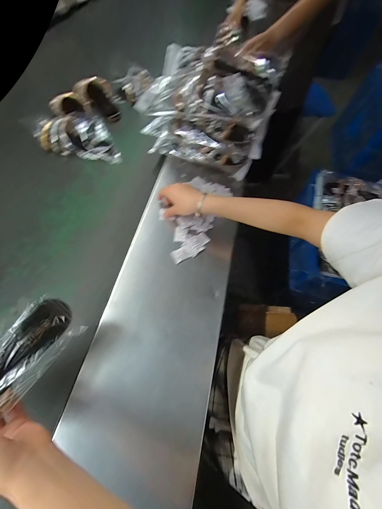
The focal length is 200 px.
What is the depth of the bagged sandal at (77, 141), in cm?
63.5
